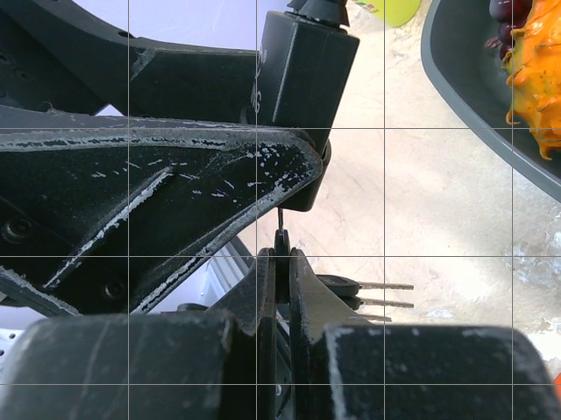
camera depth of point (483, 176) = 0.259 m
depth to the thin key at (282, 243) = 0.134 m
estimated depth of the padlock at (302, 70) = 0.080 m
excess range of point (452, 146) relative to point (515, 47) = 0.123 m
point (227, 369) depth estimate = 0.037 m
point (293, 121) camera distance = 0.086 m
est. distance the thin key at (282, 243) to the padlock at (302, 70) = 0.071 m
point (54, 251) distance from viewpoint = 0.095 m
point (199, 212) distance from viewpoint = 0.091 m
